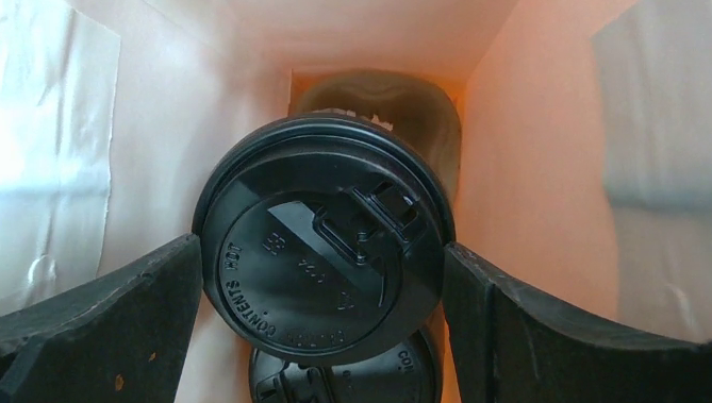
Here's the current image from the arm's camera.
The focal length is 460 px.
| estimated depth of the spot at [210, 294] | 14 cm. |
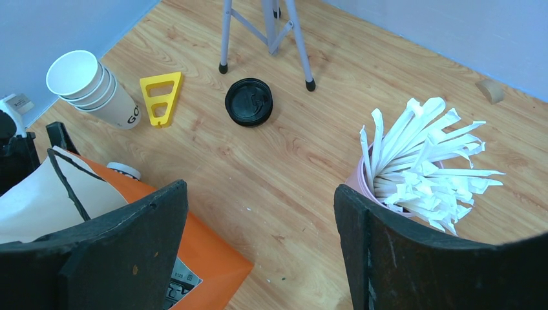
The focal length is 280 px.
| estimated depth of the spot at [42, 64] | 63 cm. |
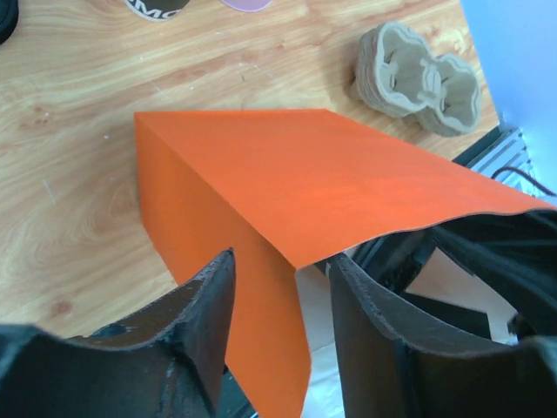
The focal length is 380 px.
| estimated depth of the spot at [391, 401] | 7 cm. |
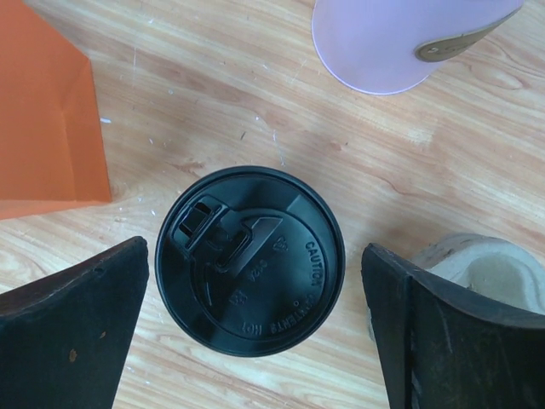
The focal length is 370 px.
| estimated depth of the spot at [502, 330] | 6 cm. |
